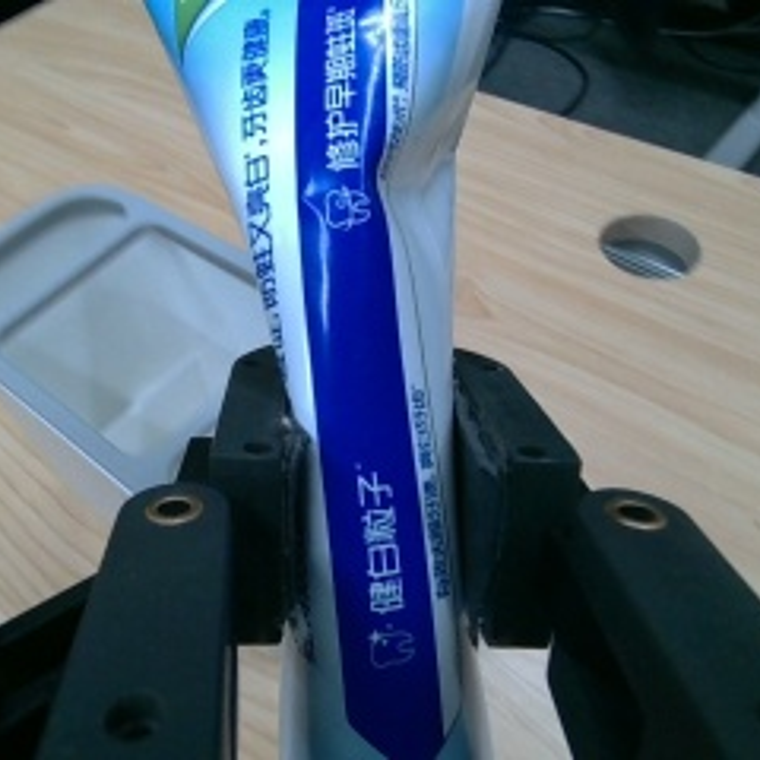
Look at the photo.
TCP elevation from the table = 6.4 inches
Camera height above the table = 10.2 inches
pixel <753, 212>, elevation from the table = 0.0 inches
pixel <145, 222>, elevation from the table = 4.3 inches
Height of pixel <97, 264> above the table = 4.2 inches
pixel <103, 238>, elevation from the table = 4.3 inches
